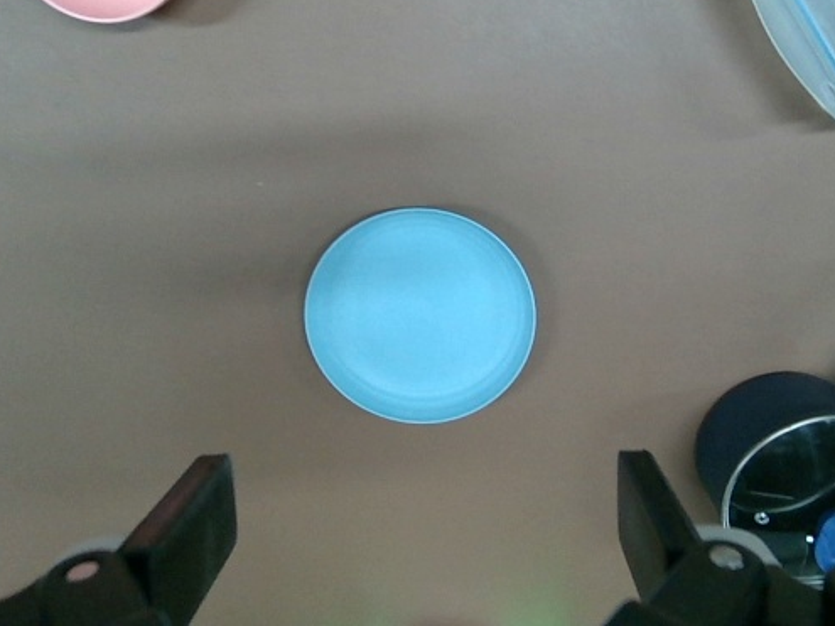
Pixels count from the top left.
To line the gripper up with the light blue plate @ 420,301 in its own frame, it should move 3.1cm to the left and 5.8cm down.
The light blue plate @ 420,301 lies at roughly 58.5cm from the camera.
